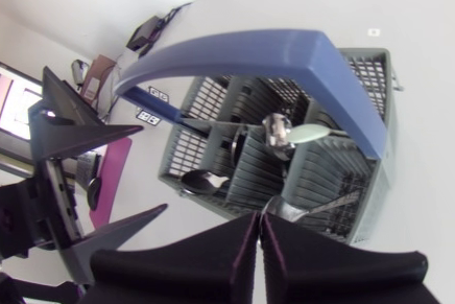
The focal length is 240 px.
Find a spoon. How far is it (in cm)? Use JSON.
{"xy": [201, 183], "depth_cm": 21.6}
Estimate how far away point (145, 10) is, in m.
0.86
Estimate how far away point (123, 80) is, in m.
0.15
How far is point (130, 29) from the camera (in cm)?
108.1
